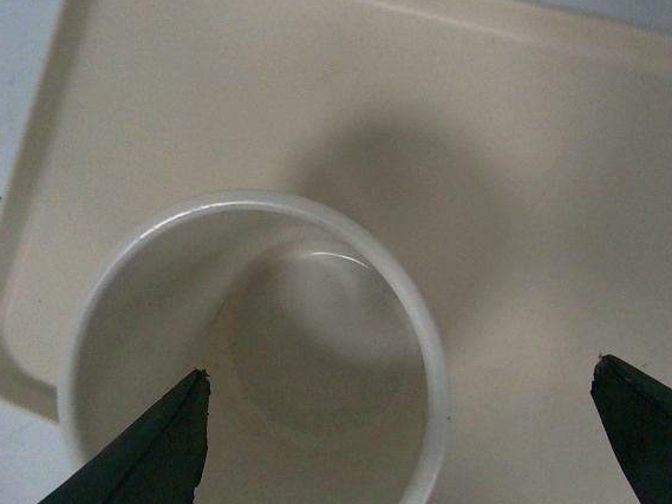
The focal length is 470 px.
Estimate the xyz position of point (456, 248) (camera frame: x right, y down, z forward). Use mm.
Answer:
(47, -1, 184)

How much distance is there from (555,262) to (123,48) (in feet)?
0.68

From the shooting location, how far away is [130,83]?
214mm

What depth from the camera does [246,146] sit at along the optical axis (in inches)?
7.96

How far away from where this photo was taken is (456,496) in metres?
0.18

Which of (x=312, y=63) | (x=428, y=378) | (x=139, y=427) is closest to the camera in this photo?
(x=139, y=427)

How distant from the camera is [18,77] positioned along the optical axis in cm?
22.4

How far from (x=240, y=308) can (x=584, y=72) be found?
0.538 feet

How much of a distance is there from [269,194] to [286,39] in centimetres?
12.0

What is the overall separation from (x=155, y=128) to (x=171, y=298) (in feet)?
0.32

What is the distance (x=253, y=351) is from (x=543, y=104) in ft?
0.49

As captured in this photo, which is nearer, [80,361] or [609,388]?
[609,388]

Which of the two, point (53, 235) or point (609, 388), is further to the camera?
point (53, 235)

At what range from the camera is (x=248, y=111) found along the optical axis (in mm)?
203

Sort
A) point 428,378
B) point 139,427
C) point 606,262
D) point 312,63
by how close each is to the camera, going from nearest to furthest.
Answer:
point 139,427 < point 428,378 < point 606,262 < point 312,63

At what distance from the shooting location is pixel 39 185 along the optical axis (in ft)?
0.71

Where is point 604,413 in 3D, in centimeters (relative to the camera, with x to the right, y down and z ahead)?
(5.5, 3.3, 9.4)

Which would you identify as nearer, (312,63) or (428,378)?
(428,378)

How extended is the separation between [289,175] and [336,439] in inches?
4.27

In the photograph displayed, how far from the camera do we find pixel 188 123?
208mm

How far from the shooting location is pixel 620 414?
3.49 inches

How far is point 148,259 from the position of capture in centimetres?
12.2

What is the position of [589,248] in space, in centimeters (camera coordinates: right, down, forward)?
(9.6, -0.1, 17.6)
